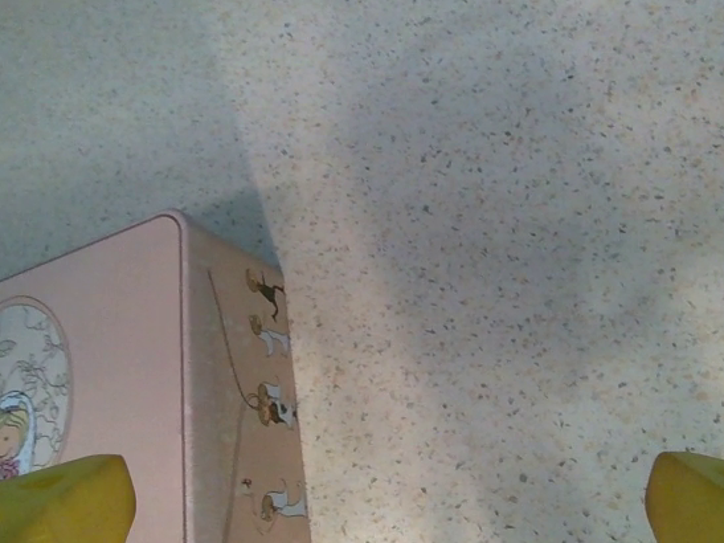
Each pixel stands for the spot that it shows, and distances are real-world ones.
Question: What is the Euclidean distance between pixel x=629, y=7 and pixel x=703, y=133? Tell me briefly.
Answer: From pixel x=629, y=7 to pixel x=703, y=133 it is 8.5 centimetres.

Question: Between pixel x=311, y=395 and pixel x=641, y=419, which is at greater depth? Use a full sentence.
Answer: In this photo, of pixel x=311, y=395 and pixel x=641, y=419, the more distant one is pixel x=311, y=395.

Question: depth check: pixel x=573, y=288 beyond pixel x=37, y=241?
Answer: no

